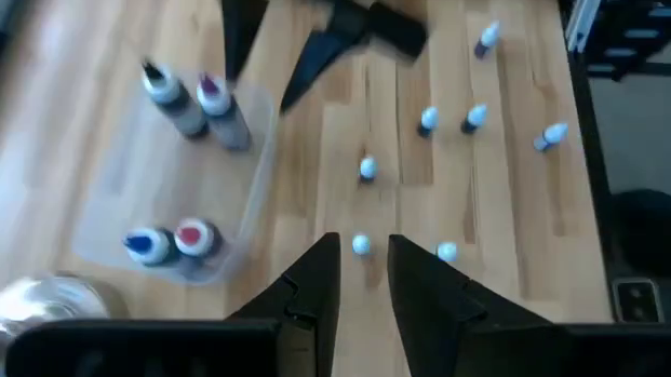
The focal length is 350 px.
Prompt: the depth at the distant bottle at (360, 245)?
A: 72.5 centimetres B: 142.0 centimetres C: 37.0 centimetres D: 278.4 centimetres
Response: C

Prompt: Say the depth of the tub at (120, 199).
A: 165.6 centimetres B: 340.4 centimetres C: 39.2 centimetres D: 80.5 centimetres
Response: C

Prompt: Where along the depth axis is the point at (429, 101), counting from the camera?
A: 26.7 centimetres B: 16.3 centimetres C: 43.7 centimetres
Response: C

Prompt: What is the distance between the camera and the point at (486, 145)?
A: 41.9 centimetres B: 83.3 centimetres
Response: A

